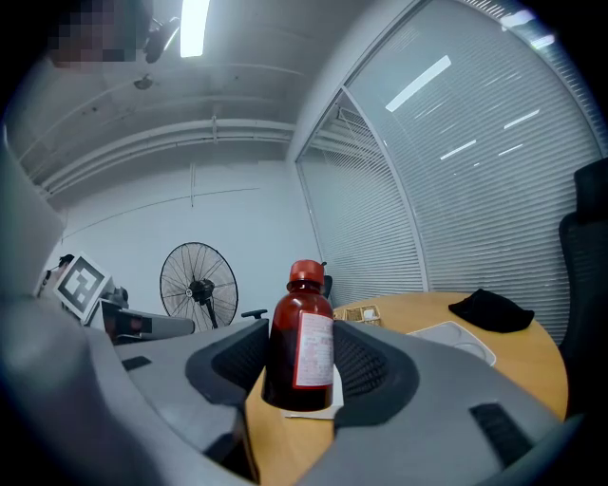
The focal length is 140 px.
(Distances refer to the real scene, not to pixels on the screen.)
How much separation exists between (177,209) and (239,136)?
1.114 meters

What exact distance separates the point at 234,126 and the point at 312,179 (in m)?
1.084

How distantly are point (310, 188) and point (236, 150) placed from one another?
4.018ft

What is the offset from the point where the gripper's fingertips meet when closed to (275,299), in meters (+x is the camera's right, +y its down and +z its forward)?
(-0.304, 0.538, 1.420)

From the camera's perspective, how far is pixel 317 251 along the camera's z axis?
173.9 centimetres

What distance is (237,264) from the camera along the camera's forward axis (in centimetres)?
145.4

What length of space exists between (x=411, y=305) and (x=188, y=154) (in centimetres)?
268.1

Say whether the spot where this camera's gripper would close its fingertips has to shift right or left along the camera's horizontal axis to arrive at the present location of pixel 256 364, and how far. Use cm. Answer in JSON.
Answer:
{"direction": "left", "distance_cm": 2.6}

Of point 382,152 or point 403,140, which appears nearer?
point 403,140

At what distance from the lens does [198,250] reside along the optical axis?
95.8 cm

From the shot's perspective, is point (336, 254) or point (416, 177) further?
point (336, 254)

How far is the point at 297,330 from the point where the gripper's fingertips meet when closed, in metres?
0.020

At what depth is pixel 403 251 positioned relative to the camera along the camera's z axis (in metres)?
0.767

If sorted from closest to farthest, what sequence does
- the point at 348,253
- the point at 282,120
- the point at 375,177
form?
the point at 375,177, the point at 348,253, the point at 282,120

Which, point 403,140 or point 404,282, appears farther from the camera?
point 404,282

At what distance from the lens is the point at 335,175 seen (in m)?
1.188

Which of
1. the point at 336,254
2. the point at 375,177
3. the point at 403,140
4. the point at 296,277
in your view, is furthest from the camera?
the point at 336,254

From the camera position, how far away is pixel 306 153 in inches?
60.23

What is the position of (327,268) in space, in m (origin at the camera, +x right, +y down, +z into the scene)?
(0.258, 0.244, 1.577)

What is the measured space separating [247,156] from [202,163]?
60.9 centimetres

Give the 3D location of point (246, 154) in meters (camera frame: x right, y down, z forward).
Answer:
(-0.806, -1.292, 1.736)

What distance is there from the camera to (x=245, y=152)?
1.738 metres

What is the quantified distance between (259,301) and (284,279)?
0.363 metres

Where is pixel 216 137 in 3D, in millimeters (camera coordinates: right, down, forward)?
(-999, -1243, 1250)

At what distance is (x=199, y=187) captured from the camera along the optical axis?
1420mm

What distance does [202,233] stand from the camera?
136.6 centimetres

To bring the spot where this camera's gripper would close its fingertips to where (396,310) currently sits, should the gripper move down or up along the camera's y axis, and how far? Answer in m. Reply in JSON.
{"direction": "down", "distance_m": 0.249}
